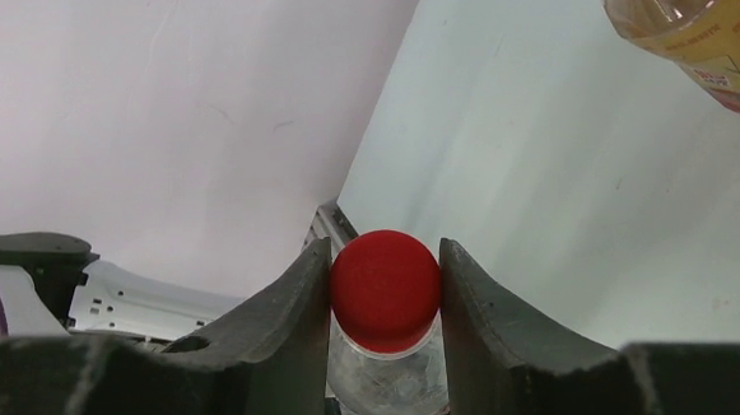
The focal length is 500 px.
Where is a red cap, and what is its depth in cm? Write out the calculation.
Location: (384, 280)
Opposite edges: (382, 230), (389, 351)
Apparent span = sqrt((389 - 382)^2 + (351 - 230)^2) = 121 px
Real span: about 3.1 cm
Depth = focal length * real span / apparent span = 500 * 3.1 / 121 = 12.8 cm
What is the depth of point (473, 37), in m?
0.611
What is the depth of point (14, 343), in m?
0.036
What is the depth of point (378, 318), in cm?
12.5
